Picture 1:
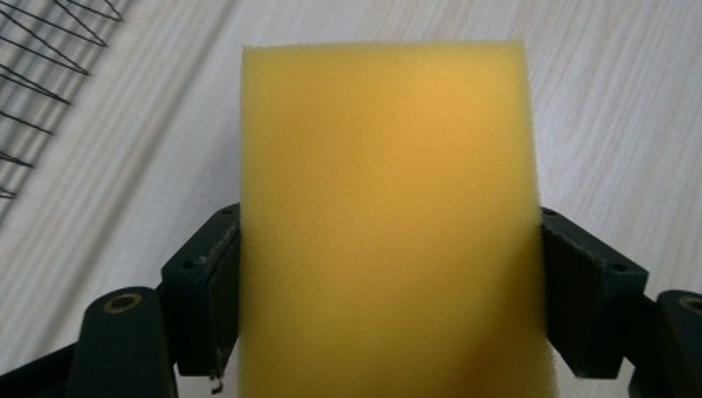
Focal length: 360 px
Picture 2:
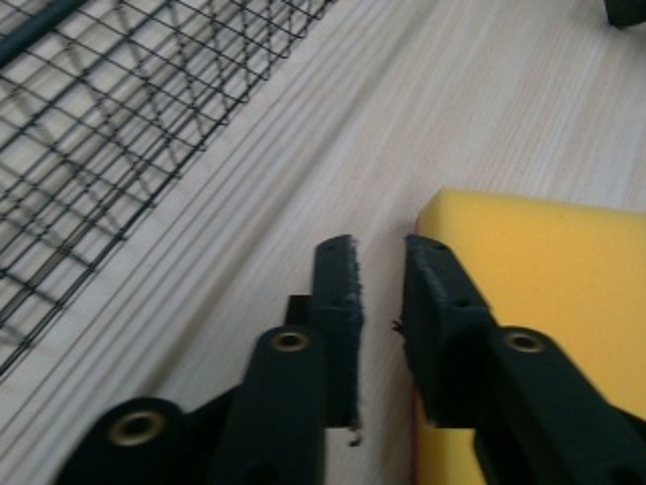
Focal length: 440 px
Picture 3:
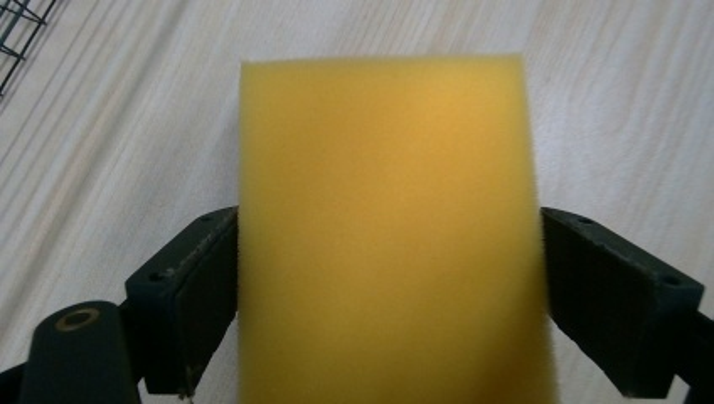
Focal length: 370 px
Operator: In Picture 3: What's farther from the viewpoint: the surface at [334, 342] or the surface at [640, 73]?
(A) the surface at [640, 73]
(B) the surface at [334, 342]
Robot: (A) the surface at [640, 73]
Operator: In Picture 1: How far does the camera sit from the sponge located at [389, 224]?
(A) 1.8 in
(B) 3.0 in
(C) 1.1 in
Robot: (B) 3.0 in
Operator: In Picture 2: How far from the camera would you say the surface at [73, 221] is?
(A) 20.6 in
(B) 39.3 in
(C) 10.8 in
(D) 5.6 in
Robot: (D) 5.6 in
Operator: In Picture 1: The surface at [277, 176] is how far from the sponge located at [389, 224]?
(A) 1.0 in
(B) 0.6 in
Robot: (A) 1.0 in
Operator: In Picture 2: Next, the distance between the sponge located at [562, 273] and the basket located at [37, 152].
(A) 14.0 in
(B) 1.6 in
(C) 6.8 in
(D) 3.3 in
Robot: (C) 6.8 in
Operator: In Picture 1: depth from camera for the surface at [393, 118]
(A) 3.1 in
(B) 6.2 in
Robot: (A) 3.1 in
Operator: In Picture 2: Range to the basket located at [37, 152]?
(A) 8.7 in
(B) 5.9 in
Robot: (B) 5.9 in
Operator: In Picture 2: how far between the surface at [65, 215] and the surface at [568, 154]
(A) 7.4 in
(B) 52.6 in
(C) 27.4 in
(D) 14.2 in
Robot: (A) 7.4 in
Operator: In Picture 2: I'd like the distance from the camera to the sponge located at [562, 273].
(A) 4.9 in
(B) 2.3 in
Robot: (A) 4.9 in
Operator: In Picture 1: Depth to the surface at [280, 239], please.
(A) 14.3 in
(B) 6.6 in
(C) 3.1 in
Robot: (C) 3.1 in
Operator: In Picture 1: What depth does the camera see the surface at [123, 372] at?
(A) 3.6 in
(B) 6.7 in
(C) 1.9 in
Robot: (C) 1.9 in
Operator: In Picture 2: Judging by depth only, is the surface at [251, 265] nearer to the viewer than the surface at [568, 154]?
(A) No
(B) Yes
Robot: (B) Yes
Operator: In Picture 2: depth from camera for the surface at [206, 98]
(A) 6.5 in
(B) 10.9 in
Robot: (A) 6.5 in
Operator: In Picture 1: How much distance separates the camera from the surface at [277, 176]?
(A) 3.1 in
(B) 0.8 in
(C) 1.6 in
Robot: (A) 3.1 in
